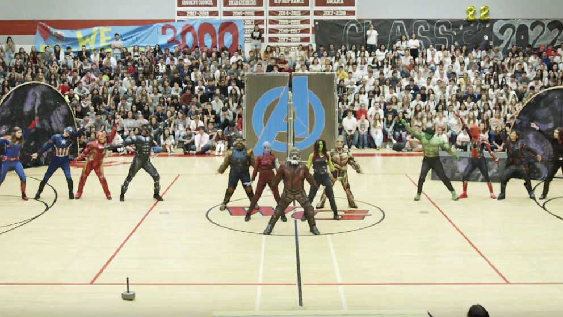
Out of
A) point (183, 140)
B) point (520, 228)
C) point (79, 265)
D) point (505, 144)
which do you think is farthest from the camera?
point (183, 140)

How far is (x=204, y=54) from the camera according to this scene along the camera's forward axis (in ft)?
91.7

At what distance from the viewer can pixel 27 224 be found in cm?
1420

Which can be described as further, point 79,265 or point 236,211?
point 236,211

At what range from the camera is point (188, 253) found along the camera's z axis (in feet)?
39.7

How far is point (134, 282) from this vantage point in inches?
415

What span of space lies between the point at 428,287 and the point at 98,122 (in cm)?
1751

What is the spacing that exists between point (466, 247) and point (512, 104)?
13.5 m

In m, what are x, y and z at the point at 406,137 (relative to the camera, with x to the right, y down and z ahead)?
(4.80, -0.80, 24.95)

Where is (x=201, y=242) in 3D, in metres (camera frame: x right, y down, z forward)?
(-1.58, 1.66, 12.78)

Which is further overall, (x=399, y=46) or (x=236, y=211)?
(x=399, y=46)

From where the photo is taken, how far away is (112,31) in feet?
98.3

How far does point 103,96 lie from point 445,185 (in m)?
14.7

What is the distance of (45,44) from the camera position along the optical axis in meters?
30.3

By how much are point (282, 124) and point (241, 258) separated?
403 inches

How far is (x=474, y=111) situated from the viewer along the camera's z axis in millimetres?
24250

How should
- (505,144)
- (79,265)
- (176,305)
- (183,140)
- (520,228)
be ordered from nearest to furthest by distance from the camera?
(176,305) → (79,265) → (520,228) → (505,144) → (183,140)

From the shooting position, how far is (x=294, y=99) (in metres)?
21.4

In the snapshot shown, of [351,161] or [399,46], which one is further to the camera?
[399,46]

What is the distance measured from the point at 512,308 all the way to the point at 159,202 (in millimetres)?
9466

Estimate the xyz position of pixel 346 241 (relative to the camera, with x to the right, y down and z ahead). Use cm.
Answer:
(128, 164, 1276)

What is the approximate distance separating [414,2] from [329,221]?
69.2 feet

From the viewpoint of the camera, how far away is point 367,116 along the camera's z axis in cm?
2509
